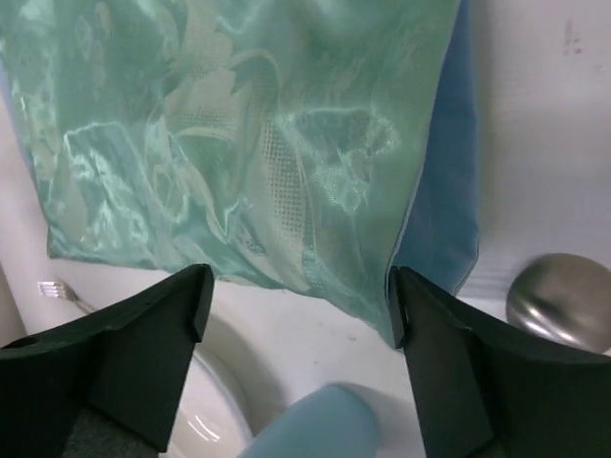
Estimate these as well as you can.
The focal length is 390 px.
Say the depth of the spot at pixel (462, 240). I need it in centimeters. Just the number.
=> 19.5
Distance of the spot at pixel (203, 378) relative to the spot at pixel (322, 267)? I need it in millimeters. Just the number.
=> 281
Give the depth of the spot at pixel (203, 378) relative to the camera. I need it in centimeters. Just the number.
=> 40.2
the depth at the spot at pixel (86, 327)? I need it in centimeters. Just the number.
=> 8.8
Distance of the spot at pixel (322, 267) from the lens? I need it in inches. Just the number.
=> 7.3
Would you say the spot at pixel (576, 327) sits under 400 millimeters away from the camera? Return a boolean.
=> True
